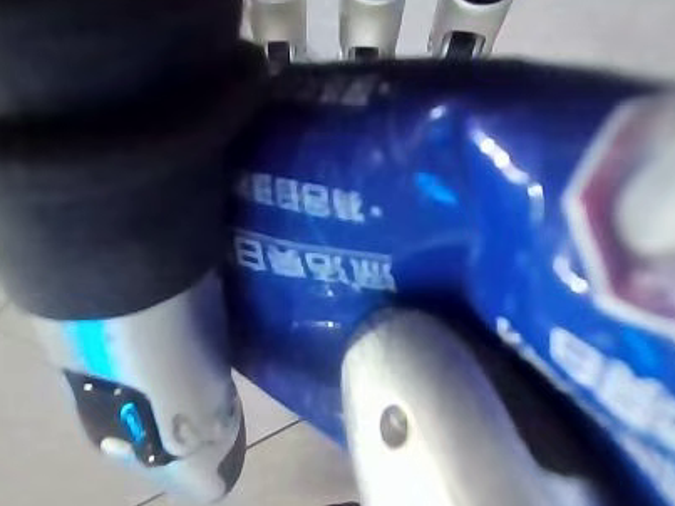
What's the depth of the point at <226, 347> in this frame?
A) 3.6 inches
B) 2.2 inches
A)
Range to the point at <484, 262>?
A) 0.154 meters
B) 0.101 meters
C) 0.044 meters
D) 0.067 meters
D)
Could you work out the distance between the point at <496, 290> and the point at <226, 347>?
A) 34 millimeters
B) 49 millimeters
B)
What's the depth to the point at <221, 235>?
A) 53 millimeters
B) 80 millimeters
B)
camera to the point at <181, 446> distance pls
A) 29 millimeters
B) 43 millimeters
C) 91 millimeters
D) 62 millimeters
C)
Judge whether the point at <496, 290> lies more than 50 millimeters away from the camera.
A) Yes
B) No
A)
